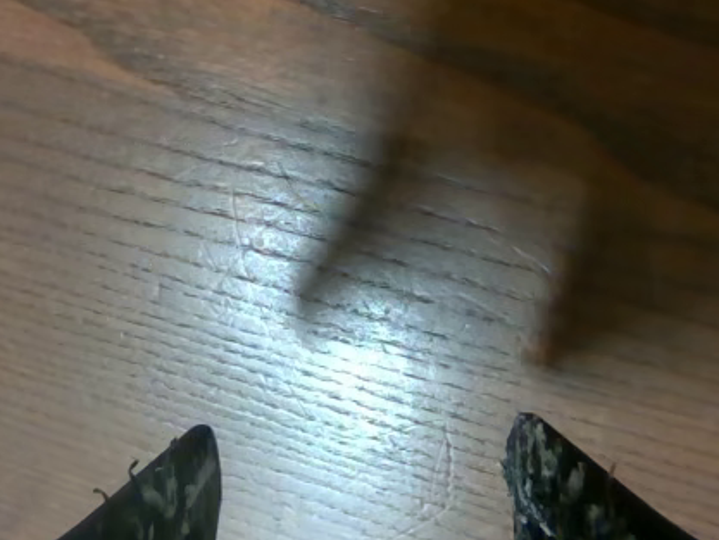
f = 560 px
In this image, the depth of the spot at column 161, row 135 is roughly 10.1 centimetres.
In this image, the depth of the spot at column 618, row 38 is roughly 8.1 centimetres.
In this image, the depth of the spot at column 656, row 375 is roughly 10.2 centimetres.
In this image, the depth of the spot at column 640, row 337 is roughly 10.0 centimetres.
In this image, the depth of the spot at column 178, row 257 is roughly 11.2 centimetres.
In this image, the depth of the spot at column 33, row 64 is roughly 10.0 centimetres.
